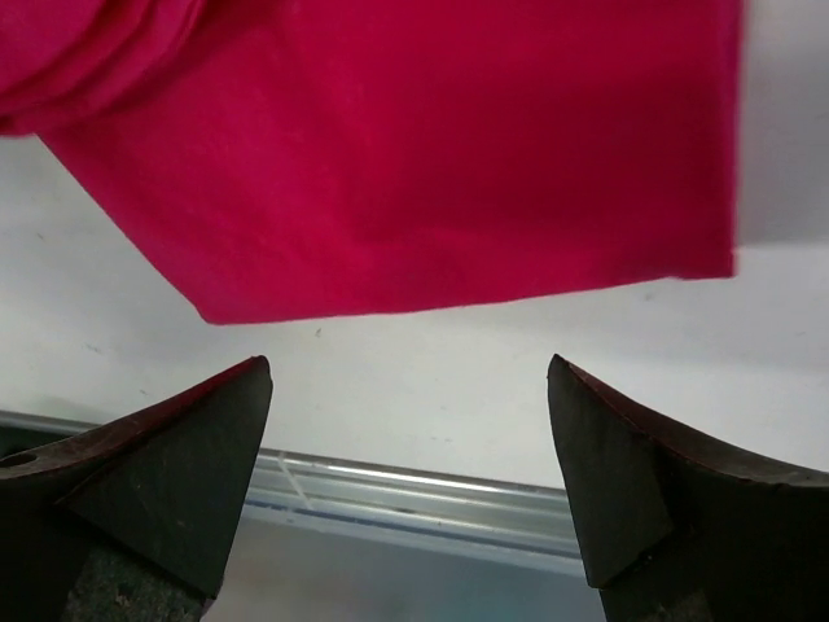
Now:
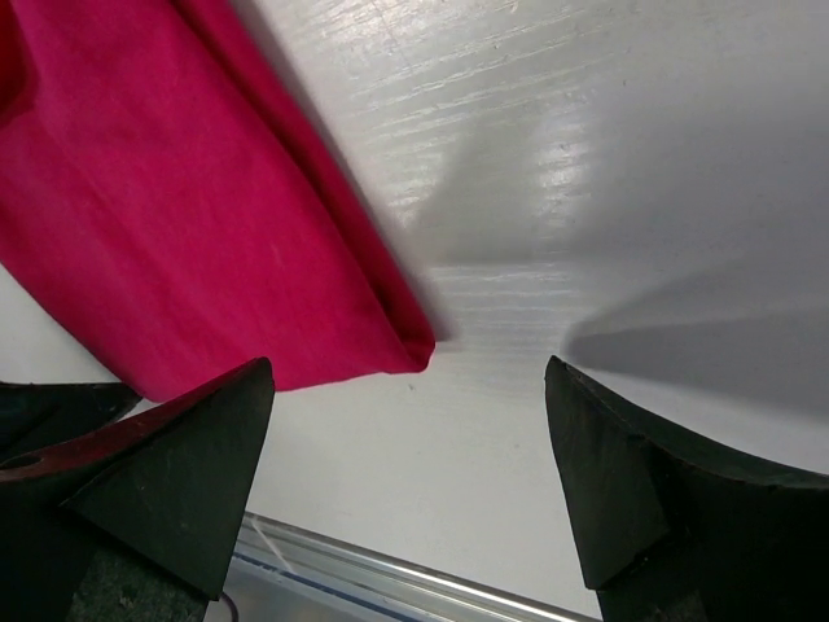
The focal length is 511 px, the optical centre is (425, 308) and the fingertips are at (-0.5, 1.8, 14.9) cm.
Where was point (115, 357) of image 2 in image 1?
[188, 272]
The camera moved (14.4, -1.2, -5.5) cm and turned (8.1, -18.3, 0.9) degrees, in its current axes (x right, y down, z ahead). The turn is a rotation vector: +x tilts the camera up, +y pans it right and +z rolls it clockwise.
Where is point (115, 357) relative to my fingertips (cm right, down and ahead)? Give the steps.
Same point in image 1: (188, 272)
Lens distortion: small
Without the rotation = (188, 272) rotated by (-8.1, 18.3, -0.9) degrees = (366, 347)
Parallax in x = 366 - 115 = 251 px
Pixels from centre = 366 - 425 = -59 px
Depth = (focal length * move right - pixels from centre * move ahead) / parallax = (511 * 14.4 - (-59) * (-5.5)) / 251 = (7358.4 - 324.5) / 251 = 7033.9 / 251 = 28.0 cm
Right of the camera = (x - centre x) * depth / focal length = (115 - 425) * 28.0 / 511 = -17.0 cm
Down from the camera = (y - centre y) * depth / focal length = (357 - 308) * 28.0 / 511 = 2.7 cm
From the fingertips = (right, down, depth) - fingertips = (-17.0, 2.7, 28.0) - (-0.5, 1.8, 14.9) = (-16.5, 0.9, 13.1) cm
Between the fingers? no
